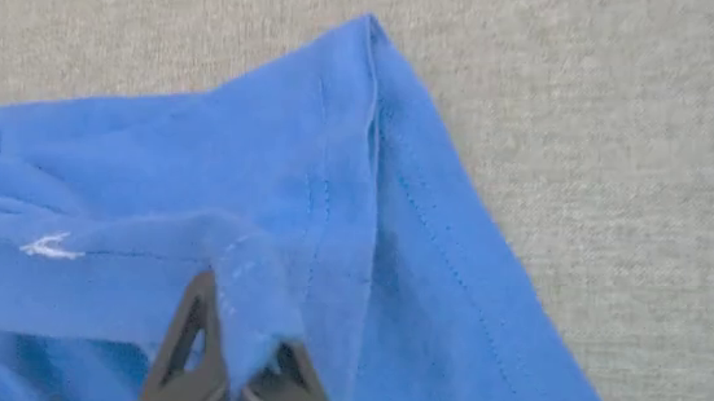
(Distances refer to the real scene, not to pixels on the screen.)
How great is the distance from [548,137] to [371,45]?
58 millimetres

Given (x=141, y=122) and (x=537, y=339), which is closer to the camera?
(x=537, y=339)

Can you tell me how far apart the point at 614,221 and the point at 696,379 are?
4.4cm

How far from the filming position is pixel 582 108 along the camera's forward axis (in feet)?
0.655

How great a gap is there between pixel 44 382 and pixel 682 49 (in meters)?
0.214

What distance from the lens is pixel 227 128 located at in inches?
8.11

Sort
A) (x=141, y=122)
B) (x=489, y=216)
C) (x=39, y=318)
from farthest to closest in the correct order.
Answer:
(x=141, y=122)
(x=489, y=216)
(x=39, y=318)

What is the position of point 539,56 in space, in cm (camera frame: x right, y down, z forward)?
(5.2, -4.2, 20.6)

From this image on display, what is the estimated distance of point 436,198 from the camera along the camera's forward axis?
190 mm

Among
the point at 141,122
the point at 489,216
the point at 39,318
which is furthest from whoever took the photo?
the point at 141,122

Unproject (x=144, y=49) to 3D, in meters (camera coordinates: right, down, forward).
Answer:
(-0.084, -0.061, 0.247)

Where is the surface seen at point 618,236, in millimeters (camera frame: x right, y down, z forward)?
(68, 10, 190)

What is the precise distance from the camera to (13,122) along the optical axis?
0.232 m

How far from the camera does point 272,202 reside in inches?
7.39

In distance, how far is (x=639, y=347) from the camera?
0.184 m

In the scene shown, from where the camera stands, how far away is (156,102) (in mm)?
224

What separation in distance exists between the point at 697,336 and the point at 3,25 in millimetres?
291

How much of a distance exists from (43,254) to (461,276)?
0.116 meters

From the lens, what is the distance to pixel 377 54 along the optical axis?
0.201 metres

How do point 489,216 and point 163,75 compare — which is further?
point 163,75

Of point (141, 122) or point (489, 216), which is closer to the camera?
point (489, 216)

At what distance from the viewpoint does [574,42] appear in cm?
20.5
